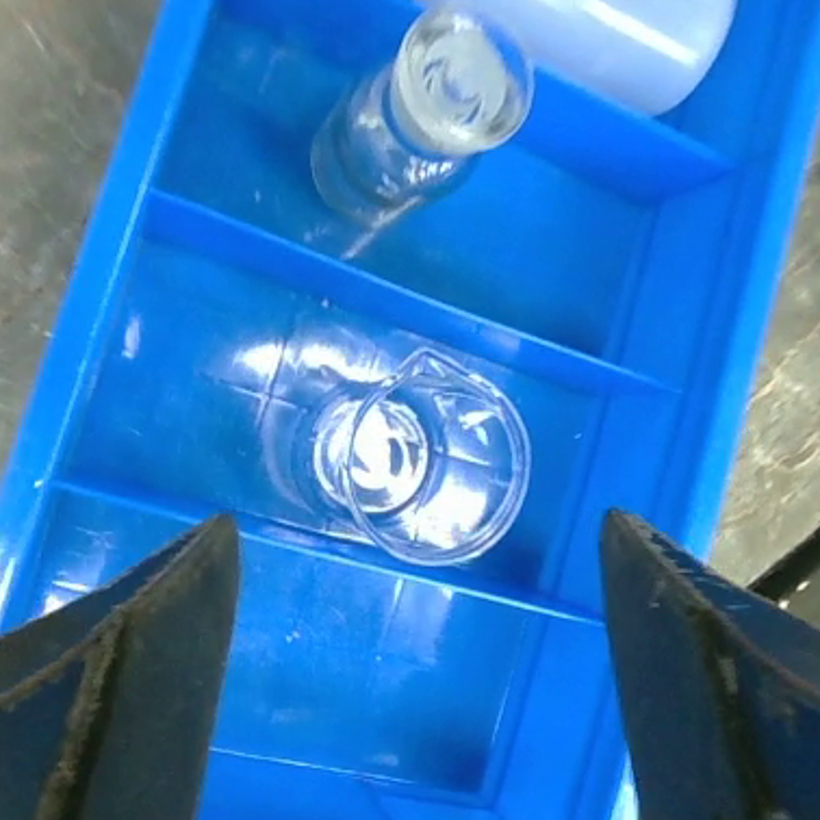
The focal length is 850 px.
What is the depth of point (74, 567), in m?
0.274
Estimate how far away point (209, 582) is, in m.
0.128
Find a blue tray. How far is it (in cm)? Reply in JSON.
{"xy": [419, 758], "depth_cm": 31.6}
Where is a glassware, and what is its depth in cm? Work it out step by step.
Position in the image: (395, 146)
Opposite edges: (371, 76), (469, 168)
Size in the image = √((469 − 371)² + (168 − 76)²) = 134 px
Real size ≈ 3.7 cm
Depth = focal length × real size / size in the image = 850 × 3.7 / 134 = 23.5 cm
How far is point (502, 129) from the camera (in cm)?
22.8
